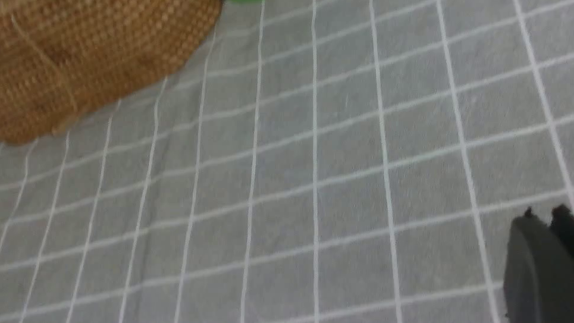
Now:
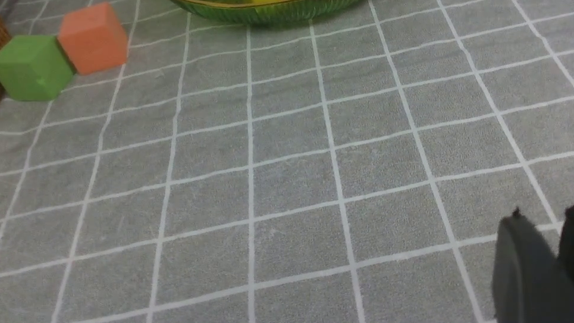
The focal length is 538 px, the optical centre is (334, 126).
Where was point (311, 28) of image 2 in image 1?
out of view
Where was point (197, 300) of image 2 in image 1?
[420, 156]
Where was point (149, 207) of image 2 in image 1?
[366, 85]
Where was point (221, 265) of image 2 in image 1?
[435, 128]
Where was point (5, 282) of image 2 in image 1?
[272, 150]
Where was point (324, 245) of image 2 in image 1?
[524, 107]
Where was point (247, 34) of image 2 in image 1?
out of view
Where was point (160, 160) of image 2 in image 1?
[365, 43]
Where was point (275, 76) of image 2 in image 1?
out of view
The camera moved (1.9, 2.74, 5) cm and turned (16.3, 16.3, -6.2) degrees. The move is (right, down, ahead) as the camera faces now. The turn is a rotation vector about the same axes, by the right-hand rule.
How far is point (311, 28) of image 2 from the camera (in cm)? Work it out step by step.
In image 1: out of view, so can't triangulate
Estimated depth ≈ 40.6 cm
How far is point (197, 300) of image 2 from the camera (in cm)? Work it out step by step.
In image 1: (420, 156)
Lens distortion: small
With the camera's turn undone = (420, 156) rotated by (-16.3, -16.3, 6.2) degrees = (253, 318)
Shift in x = 253 - 197 = 56 px
Pixels from centre = 253 - 334 = -81 px
Depth = (focal length × move right - pixels from centre × move ahead) / shift = (538 × 1.9 - (-81) × 5) / 56 = (1022.2 - (-405)) / 56 = 1427.2 / 56 = 25.5 cm
